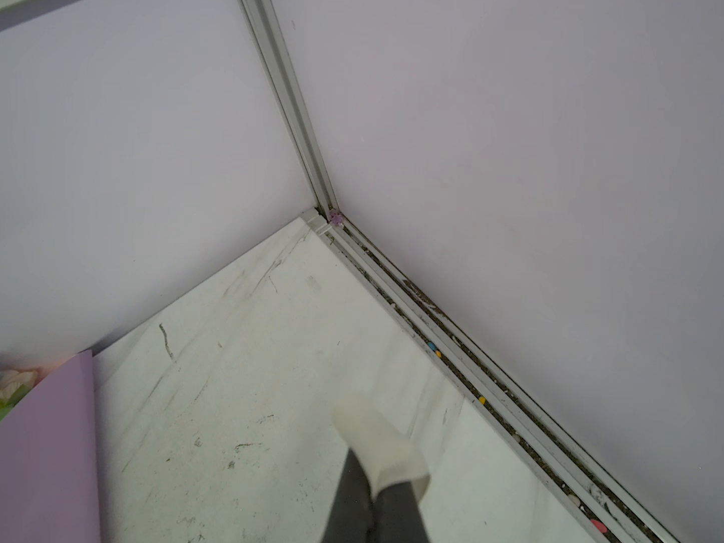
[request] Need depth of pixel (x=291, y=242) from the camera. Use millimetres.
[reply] 581
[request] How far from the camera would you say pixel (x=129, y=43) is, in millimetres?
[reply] 364
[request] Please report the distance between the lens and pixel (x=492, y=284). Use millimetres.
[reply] 353
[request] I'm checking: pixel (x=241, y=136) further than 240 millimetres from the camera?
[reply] yes
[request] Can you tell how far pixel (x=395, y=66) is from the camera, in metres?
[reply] 0.283
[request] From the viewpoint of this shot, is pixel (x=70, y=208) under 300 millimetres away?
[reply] no
